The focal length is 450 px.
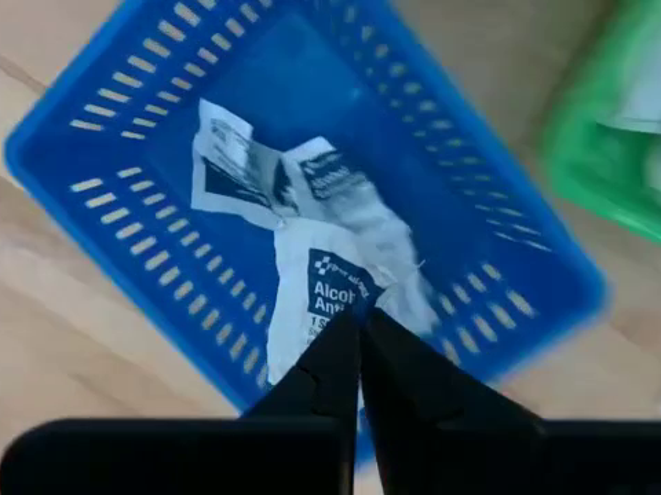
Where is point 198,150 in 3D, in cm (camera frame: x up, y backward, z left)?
(3.7, -16.7, 5.0)

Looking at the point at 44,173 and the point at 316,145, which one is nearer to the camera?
the point at 44,173

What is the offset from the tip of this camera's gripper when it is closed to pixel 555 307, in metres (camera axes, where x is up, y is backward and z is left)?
(0.001, -0.026, -0.061)

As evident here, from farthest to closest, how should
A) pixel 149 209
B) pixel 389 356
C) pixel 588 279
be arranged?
pixel 149 209
pixel 588 279
pixel 389 356

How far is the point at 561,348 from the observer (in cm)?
19.4

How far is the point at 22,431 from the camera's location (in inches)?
8.64

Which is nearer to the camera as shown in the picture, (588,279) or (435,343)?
(588,279)

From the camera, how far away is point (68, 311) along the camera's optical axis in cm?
20.1

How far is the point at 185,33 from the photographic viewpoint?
5.36 inches

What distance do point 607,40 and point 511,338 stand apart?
0.326 ft

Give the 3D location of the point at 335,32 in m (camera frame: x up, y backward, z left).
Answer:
(0.074, -0.154, -0.001)

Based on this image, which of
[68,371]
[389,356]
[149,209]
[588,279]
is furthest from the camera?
[68,371]

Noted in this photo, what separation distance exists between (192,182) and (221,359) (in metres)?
0.075

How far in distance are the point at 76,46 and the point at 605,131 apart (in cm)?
20.4

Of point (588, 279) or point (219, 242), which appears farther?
point (219, 242)

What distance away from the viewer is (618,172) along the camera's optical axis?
16.9cm

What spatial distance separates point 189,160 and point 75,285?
8.1 cm

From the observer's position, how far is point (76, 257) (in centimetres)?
19.4

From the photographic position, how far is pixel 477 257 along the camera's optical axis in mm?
180

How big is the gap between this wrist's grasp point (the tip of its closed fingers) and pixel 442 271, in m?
0.085

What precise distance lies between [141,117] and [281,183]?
5.6cm

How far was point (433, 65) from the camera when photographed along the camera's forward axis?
11.5cm

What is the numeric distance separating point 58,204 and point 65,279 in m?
0.081

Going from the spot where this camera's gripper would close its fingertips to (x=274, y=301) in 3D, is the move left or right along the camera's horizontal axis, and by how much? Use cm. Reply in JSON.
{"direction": "left", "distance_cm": 3.0}

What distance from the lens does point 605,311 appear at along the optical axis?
0.188m

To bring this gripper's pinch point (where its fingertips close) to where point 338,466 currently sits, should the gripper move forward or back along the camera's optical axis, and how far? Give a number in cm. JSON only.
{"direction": "back", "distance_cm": 7.4}

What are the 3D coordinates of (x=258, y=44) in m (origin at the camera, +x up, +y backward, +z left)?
(0.076, -0.166, 0.027)
